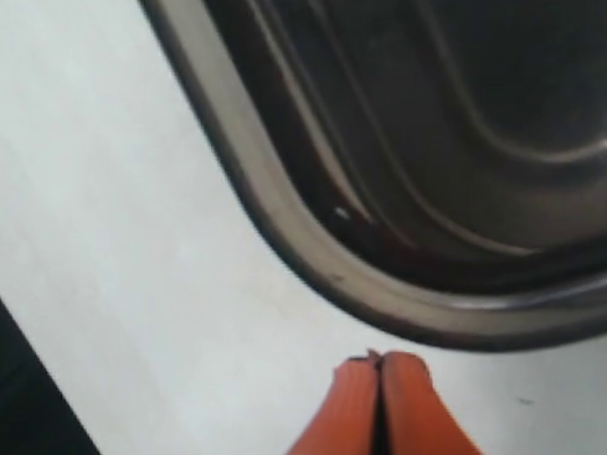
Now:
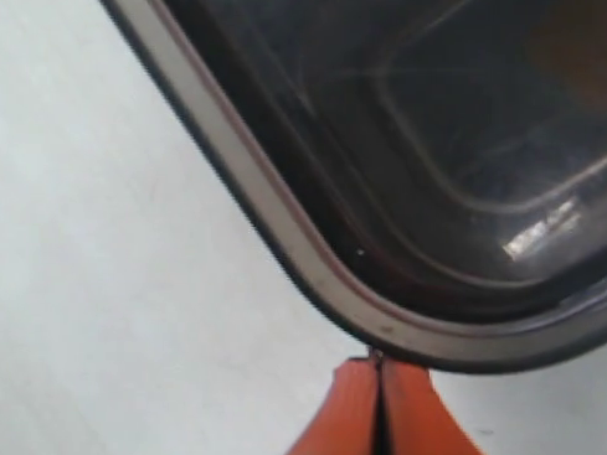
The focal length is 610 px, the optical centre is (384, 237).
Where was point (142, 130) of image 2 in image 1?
hidden
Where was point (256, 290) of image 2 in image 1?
hidden
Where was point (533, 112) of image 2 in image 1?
out of view
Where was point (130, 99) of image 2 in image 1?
hidden
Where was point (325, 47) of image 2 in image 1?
out of view
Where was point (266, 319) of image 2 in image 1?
hidden
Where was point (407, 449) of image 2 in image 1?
on the gripper
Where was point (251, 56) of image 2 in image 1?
out of view
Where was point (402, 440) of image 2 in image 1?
on the gripper
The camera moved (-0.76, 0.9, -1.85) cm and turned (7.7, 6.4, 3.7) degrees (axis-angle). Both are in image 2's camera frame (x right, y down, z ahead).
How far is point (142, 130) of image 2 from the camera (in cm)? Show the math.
Match in image 1: hidden, so can't triangulate
Estimated depth ≈ 19.7 cm
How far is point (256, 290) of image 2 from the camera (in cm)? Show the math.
Match in image 1: hidden, so can't triangulate
Estimated depth ≈ 20.1 cm
